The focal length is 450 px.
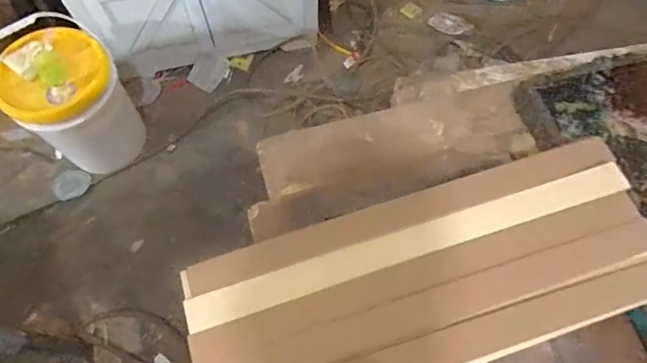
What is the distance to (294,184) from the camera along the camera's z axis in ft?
2.567

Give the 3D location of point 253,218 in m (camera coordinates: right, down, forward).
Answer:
(-0.116, 0.061, 0.746)

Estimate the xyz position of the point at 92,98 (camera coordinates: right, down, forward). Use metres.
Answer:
(-0.637, -0.228, 1.236)

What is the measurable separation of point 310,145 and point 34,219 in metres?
1.134

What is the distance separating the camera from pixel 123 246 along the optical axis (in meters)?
1.419

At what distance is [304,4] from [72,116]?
76.5cm

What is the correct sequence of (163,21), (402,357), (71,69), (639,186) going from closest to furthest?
(402,357) < (639,186) < (71,69) < (163,21)

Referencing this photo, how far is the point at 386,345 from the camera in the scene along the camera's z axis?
0.529 m

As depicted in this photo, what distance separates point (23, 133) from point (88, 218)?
389mm

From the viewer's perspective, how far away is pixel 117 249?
4.650 feet

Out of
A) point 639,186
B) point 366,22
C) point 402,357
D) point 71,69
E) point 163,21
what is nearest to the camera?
point 402,357

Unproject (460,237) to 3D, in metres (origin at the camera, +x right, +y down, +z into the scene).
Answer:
(0.174, 0.071, 0.569)

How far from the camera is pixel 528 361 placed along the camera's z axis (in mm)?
616

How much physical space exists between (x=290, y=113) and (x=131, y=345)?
0.856m

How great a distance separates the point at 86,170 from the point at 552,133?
1348mm

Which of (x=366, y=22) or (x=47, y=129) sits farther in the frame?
(x=366, y=22)

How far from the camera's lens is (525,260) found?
559 millimetres

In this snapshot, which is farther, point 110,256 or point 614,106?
point 110,256

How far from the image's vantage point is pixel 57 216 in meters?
1.457

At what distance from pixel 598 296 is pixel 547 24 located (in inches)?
52.21

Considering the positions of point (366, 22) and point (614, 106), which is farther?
point (366, 22)

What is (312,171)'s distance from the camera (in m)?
0.794

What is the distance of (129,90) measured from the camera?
157.6 centimetres
